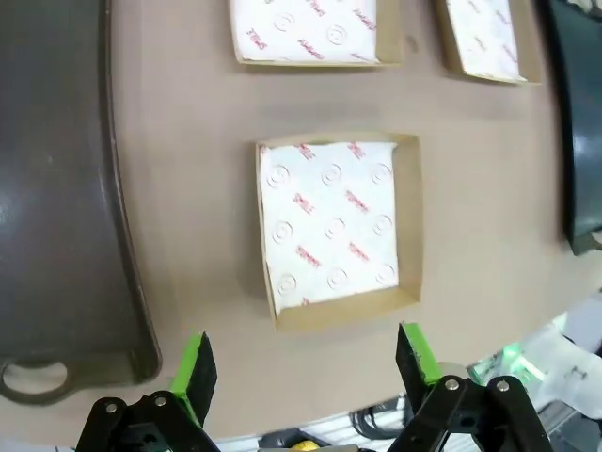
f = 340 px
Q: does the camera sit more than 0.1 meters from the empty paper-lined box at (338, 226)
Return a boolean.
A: True
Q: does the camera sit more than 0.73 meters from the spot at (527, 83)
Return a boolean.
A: False
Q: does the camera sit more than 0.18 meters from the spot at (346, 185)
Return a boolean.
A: True
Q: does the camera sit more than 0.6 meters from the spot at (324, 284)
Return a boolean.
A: False
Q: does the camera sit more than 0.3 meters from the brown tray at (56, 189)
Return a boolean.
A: False
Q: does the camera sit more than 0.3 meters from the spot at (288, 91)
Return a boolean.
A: False
